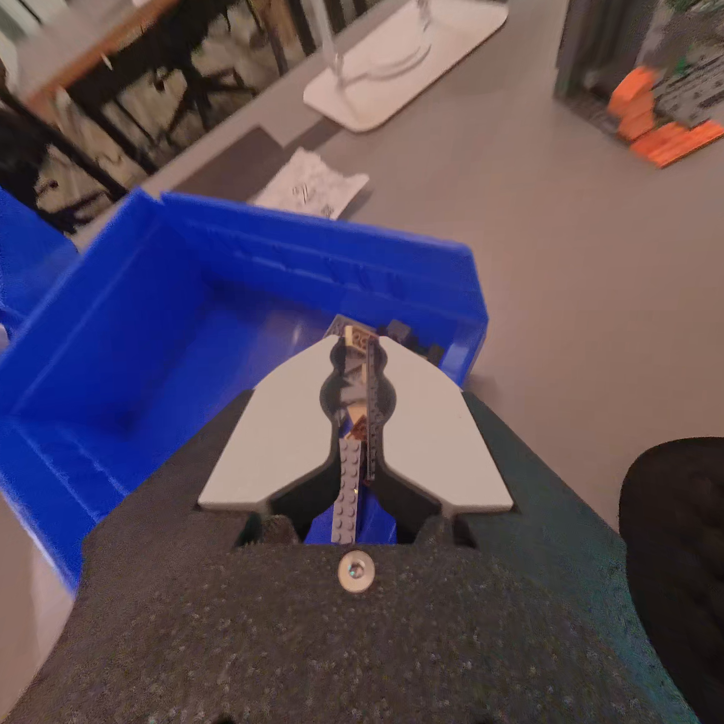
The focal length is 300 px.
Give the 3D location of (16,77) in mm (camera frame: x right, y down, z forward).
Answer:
(-1330, -1095, 1169)

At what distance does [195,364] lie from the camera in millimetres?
298

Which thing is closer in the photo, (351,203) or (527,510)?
(527,510)

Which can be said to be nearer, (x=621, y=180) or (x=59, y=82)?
(x=621, y=180)

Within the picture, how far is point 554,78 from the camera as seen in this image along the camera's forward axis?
29.6 centimetres

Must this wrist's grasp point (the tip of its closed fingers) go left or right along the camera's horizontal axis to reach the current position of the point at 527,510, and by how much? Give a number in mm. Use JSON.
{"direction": "right", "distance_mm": 35}

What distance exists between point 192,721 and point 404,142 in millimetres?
409

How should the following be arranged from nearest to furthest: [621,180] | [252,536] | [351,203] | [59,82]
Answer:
1. [252,536]
2. [621,180]
3. [351,203]
4. [59,82]

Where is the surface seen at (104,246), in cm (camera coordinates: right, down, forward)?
(-20.5, -9.2, 24.2)

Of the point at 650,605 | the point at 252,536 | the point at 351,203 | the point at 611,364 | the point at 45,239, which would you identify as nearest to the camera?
the point at 252,536

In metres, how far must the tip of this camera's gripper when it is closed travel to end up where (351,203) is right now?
0.23

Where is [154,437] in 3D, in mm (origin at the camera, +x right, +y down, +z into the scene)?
(-190, 70, 279)

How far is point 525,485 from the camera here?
68mm

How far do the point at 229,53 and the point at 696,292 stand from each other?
3.33 m

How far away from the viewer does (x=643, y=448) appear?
0.17 metres

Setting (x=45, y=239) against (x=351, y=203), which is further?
(x=45, y=239)

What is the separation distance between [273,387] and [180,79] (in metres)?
3.37

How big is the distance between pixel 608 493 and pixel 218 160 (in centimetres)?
55.6

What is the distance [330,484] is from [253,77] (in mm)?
2860

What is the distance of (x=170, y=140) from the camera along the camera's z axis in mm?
1925

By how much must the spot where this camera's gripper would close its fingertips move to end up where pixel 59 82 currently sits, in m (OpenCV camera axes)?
(-1.023, -0.938, 0.886)

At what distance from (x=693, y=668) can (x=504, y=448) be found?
0.519 feet

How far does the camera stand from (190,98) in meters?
1.82

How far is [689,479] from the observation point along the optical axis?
0.15m

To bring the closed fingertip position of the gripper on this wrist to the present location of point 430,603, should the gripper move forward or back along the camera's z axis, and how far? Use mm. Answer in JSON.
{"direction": "back", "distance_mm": 98}

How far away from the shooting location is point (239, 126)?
1.461 feet

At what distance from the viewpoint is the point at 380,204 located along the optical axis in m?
0.30
